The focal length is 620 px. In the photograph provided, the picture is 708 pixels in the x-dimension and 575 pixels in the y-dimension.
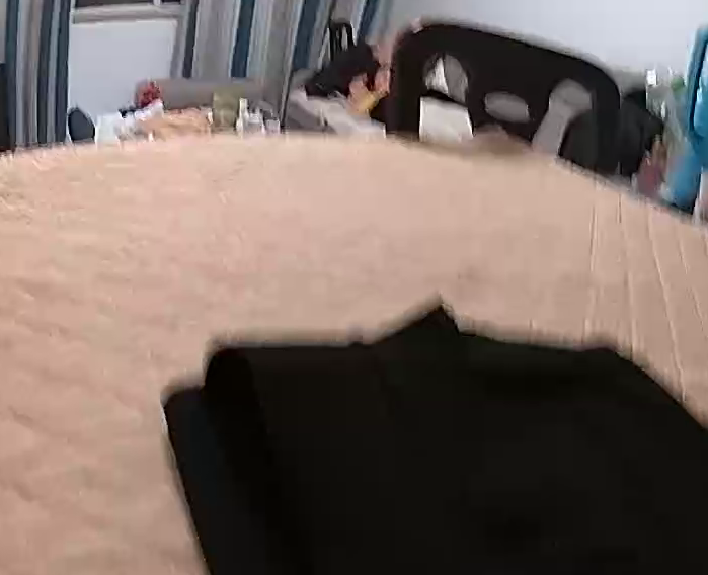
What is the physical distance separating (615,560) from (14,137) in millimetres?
4312

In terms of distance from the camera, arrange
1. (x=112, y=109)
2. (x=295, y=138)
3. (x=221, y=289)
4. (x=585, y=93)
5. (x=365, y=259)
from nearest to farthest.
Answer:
1. (x=221, y=289)
2. (x=365, y=259)
3. (x=295, y=138)
4. (x=585, y=93)
5. (x=112, y=109)

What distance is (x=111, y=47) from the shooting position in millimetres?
3766

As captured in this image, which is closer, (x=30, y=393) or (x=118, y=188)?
(x=30, y=393)

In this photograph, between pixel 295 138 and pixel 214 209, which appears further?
pixel 295 138

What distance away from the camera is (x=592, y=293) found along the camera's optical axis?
393 millimetres

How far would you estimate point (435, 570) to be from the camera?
0.147 m

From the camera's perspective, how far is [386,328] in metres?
0.301

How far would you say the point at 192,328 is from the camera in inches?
11.12

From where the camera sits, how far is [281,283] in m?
0.336

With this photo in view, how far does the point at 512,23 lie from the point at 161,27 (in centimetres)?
222.5

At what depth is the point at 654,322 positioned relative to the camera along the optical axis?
36.8 cm

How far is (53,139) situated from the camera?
373.8 cm

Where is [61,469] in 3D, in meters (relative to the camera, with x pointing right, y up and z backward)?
(-0.101, -0.055, -0.188)

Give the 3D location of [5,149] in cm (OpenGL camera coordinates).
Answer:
(-216.2, 100.8, -343.6)

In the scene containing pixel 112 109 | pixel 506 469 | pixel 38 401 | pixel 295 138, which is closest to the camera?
pixel 506 469

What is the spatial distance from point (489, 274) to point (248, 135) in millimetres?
402

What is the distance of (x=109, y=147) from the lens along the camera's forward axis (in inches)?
24.06

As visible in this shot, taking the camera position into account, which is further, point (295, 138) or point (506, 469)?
point (295, 138)

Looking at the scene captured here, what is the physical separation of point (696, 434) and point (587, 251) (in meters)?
0.261

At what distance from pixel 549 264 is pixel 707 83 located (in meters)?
0.575

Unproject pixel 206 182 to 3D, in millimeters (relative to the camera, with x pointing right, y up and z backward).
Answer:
(-120, 90, -500)

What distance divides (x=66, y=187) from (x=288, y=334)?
0.302 metres
